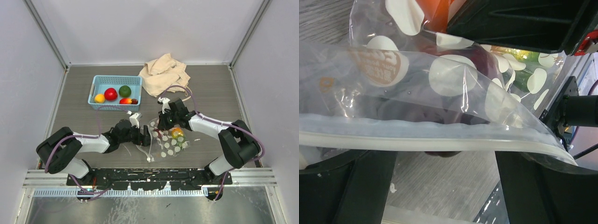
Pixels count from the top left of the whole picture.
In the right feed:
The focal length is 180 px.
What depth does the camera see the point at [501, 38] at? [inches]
5.2 in
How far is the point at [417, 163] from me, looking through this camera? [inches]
6.8 in
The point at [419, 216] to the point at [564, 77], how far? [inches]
16.3 in
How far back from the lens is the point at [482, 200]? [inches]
9.2 in
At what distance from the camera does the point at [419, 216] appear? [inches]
6.9 in
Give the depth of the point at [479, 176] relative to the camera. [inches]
9.1 in
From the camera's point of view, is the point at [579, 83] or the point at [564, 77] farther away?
the point at [579, 83]
